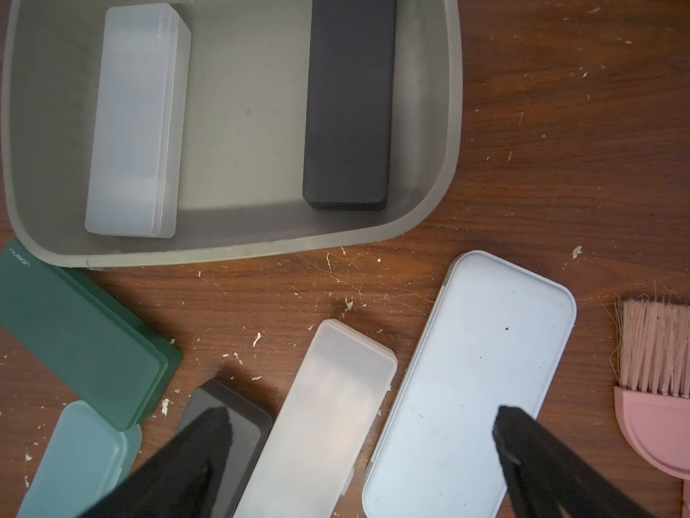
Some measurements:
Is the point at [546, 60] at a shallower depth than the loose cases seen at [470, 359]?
No.
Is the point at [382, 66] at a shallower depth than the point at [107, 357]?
Yes.
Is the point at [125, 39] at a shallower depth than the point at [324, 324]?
No.
